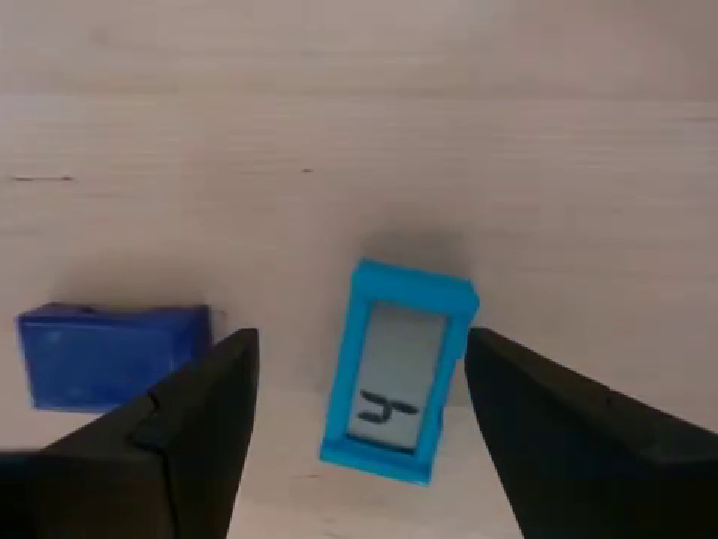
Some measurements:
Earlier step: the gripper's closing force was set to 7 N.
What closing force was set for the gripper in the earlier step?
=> The gripper's closing force was set to 7 N.
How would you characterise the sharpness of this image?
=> Soft and somewhat blurry.
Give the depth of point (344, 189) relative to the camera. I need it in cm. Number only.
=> 14.4
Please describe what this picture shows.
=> Two dark gripper fingers are positioned above a pale wooden surface, with a bright blue framed object bearing a grey panel with dark marks between them and a dark blue block to the left.
